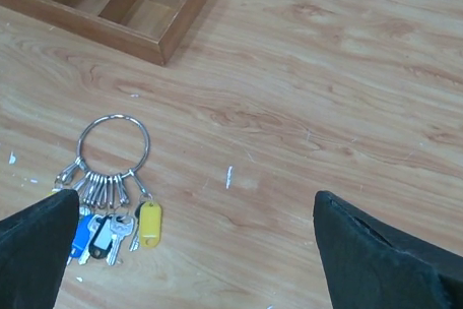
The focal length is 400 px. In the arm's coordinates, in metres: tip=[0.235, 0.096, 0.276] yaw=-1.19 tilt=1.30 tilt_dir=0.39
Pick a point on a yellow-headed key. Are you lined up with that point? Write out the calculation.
Yellow-headed key: pixel (151, 211)
Spot straight below the gripper: (214, 282)
Offset right in the picture: about -0.066 m
Offset up in the picture: about 0.072 m
Picture right, in the arm's axes = (cos(yaw), sin(yaw)) = (cos(-1.19), sin(-1.19)) = (0.372, -0.928)
Picture up, in the arm's axes = (-sin(yaw), cos(yaw)) = (0.928, 0.372)
Move = offset right * picture right + offset up * picture up = -0.066 * (0.372, -0.928) + 0.072 * (0.928, 0.372) = (0.042, 0.088) m
New position = tip + move = (0.235, 0.096) + (0.042, 0.088) = (0.277, 0.184) m
Distance to move = sqrt(0.042^2 + 0.088^2) = 0.098 m
Lined up (within 0.02 m)? 0.098 >= 0.02, so no
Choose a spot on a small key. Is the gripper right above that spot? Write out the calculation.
Small key: pixel (123, 225)
Spot straight below the gripper: (214, 282)
Offset right in the picture: about -0.096 m
Offset up in the picture: about 0.058 m
Picture right, in the arm's axes = (cos(yaw), sin(yaw)) = (cos(-1.19), sin(-1.19)) = (0.372, -0.928)
Picture up, in the arm's axes = (-sin(yaw), cos(yaw)) = (0.928, 0.372)
Move = offset right * picture right + offset up * picture up = -0.096 * (0.372, -0.928) + 0.058 * (0.928, 0.372) = (0.018, 0.111) m
New position = tip + move = (0.235, 0.096) + (0.018, 0.111) = (0.253, 0.207) m
Distance to move = sqrt(0.018^2 + 0.111^2) = 0.112 m
Lined up (within 0.02 m)? 0.112 >= 0.02, so no
